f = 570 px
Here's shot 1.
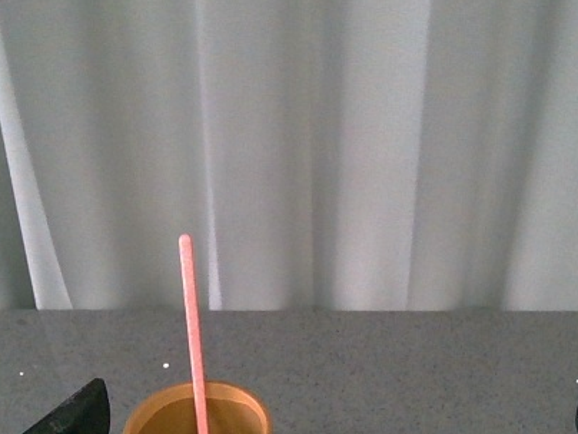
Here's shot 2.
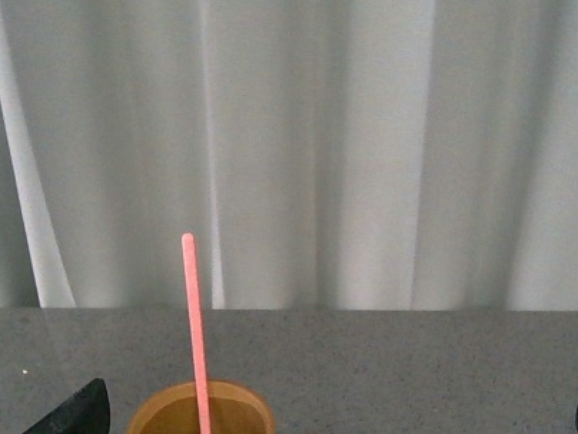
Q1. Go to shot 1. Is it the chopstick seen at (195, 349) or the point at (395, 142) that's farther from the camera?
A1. The point at (395, 142).

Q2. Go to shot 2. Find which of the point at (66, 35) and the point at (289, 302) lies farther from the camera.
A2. The point at (289, 302).

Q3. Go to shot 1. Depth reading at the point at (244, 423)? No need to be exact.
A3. 13in.

